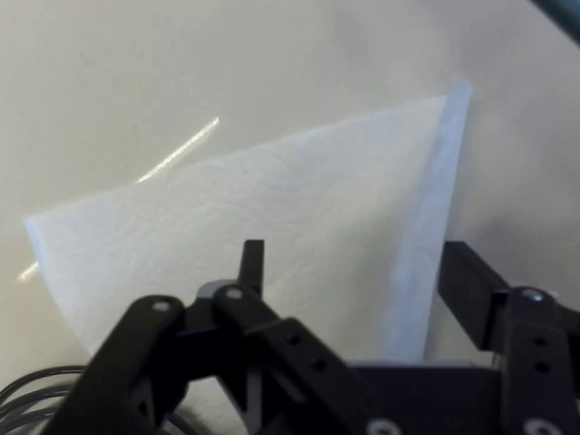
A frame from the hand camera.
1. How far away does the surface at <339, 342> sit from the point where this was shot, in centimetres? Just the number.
25.9
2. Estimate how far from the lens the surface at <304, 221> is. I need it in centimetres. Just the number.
23.8
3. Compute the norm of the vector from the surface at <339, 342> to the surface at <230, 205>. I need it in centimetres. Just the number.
10.3
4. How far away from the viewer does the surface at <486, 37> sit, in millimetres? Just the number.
211
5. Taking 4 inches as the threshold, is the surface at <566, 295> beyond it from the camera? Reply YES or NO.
YES
